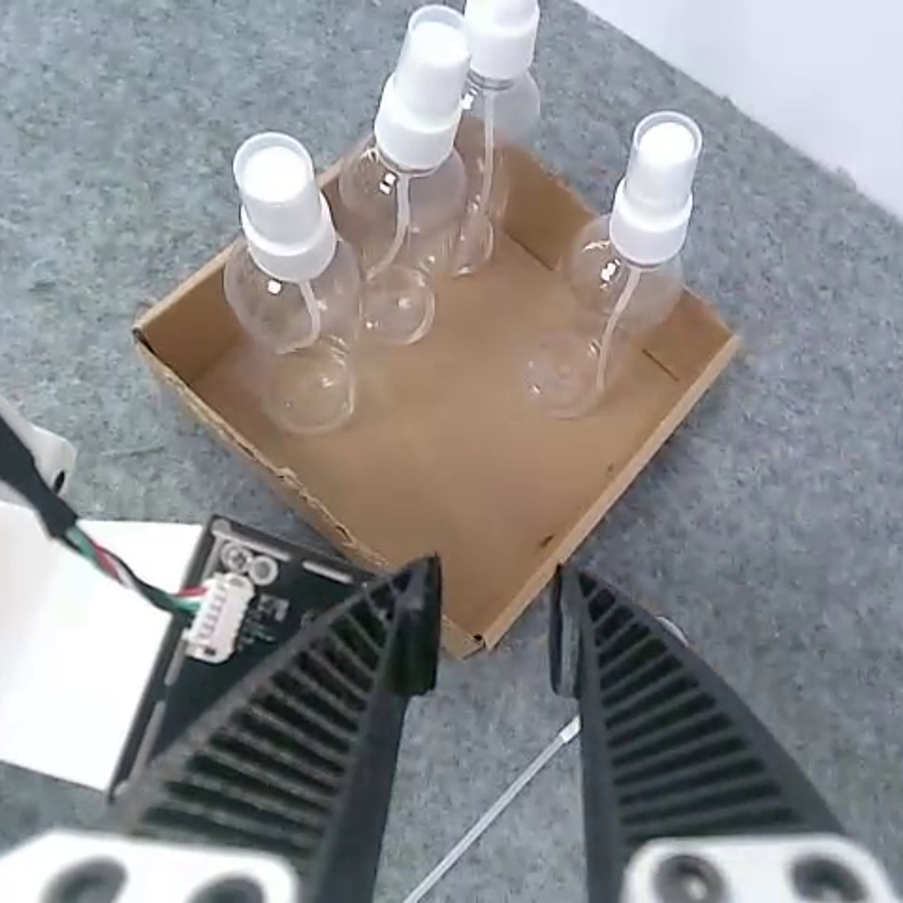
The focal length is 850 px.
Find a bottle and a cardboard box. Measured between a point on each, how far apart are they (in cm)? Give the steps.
Bottle: at (619, 268), depth: about 26.8 cm
Cardboard box: at (448, 465), depth: about 35.4 cm
Gap in the image plane: about 8.9 cm
Depth gap = 35.4 - 26.8 = 8.6 cm
Straight-line distance = sqrt(gap in the image plane^2 + depth gap^2) = sqrt(8.9^2 + 8.6^2) = 12.4 cm
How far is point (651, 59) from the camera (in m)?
0.47
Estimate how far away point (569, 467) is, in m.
0.36
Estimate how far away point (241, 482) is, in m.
0.33
